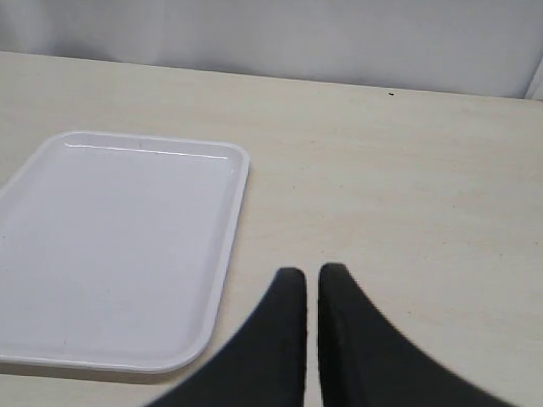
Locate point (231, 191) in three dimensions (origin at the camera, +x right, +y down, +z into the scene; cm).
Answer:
(-3.7, -1.1, 47.9)

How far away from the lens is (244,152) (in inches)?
20.29

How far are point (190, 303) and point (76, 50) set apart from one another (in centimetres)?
50.4

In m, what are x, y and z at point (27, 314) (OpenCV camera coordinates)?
(-0.165, 0.075, 0.359)

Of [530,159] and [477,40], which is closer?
[530,159]

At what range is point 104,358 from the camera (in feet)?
1.084

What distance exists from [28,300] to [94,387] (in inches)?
3.58

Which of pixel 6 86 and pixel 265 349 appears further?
pixel 6 86

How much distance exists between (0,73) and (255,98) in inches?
12.89

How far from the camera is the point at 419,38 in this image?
0.644m

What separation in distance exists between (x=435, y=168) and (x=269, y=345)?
485mm

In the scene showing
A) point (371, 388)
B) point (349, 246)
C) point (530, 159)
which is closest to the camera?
point (371, 388)

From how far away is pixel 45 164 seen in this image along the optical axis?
494 millimetres

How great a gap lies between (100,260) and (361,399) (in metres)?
0.368

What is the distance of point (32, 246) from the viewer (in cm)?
41.0

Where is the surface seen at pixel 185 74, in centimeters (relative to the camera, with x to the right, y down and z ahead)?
(-11.7, -17.5, 69.4)

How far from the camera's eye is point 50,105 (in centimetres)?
60.1

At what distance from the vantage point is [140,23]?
0.687m

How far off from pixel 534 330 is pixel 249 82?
464mm

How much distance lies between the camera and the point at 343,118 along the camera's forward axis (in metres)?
0.613

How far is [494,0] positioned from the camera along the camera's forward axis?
0.603 metres

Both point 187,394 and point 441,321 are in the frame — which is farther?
point 441,321

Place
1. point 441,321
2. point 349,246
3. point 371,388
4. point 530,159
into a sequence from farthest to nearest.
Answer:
point 530,159 > point 349,246 > point 441,321 > point 371,388
